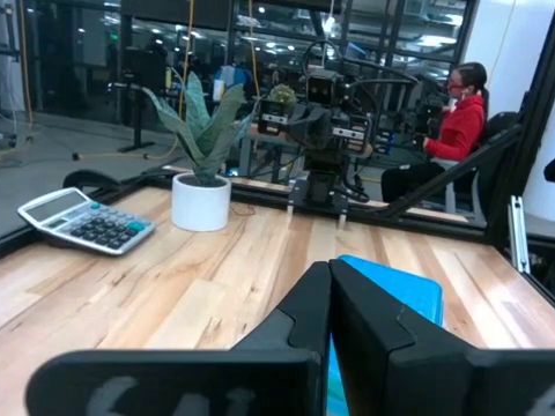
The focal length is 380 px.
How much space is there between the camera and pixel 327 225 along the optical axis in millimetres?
729

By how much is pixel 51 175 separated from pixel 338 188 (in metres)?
3.821

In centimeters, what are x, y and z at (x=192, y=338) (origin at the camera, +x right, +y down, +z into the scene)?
(-8.3, 12.8, 37.0)

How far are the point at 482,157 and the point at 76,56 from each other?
194.73 inches

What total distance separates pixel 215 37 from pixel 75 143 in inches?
97.76

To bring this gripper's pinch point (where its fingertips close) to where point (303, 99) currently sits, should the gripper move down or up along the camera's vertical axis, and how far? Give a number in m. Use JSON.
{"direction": "up", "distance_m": 0.200}

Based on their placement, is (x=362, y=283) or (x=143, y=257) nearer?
(x=362, y=283)

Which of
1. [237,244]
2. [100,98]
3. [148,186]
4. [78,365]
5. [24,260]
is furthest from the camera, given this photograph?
[100,98]

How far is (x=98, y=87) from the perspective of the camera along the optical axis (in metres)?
4.615

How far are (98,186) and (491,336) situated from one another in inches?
26.46

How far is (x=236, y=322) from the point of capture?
1.320 ft

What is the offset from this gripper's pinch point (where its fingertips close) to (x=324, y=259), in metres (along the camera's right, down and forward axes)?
(0.059, 0.060, 0.474)

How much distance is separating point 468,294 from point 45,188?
372.2 cm

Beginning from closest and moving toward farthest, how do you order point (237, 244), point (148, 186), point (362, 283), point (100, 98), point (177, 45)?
point (362, 283) < point (237, 244) < point (148, 186) < point (177, 45) < point (100, 98)

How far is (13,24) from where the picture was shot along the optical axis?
4.040 meters

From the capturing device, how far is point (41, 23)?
435.6 centimetres

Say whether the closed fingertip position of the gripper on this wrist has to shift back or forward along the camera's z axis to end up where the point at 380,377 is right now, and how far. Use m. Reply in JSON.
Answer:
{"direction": "back", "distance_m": 0.048}

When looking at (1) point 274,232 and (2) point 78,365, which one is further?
(1) point 274,232

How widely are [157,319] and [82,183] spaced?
0.417m

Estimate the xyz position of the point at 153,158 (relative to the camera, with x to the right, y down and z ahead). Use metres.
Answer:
(-1.525, -0.604, 4.671)

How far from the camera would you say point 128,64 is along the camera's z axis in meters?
4.289

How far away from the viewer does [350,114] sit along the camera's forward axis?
595 millimetres

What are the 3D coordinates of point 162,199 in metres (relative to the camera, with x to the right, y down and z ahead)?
(-0.226, -0.017, 0.746)

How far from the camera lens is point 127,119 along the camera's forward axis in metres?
4.757

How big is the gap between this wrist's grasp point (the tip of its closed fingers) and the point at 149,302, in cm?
35.5

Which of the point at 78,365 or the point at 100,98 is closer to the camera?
the point at 78,365

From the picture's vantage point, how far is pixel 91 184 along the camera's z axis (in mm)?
698
